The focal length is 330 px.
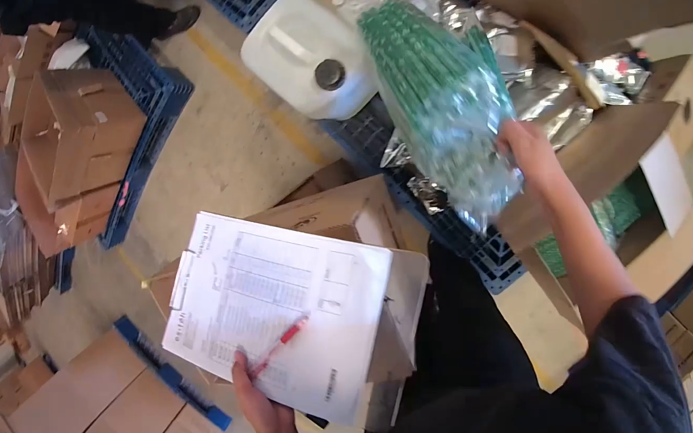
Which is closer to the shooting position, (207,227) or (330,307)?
(330,307)

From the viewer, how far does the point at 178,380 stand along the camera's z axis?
179.3cm

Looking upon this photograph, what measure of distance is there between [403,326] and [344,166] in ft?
2.40

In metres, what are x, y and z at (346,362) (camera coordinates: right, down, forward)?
(-0.004, 0.168, 0.349)

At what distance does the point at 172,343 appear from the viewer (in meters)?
0.40

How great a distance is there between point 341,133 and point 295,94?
17.92 inches

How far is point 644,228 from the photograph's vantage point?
1.847 ft

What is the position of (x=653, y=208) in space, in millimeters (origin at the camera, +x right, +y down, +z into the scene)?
(786, -24, 559)

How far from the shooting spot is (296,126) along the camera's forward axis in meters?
1.22

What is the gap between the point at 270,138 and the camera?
1265mm

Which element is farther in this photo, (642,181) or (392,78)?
(642,181)

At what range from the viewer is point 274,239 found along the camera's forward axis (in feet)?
1.39

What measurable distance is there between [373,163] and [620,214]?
77.0cm

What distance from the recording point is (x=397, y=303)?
56.5 cm

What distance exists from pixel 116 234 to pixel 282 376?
1.68 m

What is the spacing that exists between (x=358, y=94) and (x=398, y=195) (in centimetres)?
42.9

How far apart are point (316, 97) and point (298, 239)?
358mm

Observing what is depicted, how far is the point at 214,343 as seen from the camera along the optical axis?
393 mm

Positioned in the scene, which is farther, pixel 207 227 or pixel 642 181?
pixel 642 181

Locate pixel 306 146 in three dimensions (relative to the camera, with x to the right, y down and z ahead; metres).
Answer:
(-0.156, -0.266, 1.218)

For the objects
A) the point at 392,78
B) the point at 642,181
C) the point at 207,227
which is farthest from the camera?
the point at 642,181

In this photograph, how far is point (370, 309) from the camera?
36.3 cm

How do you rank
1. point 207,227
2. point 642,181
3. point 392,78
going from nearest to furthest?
point 392,78
point 207,227
point 642,181
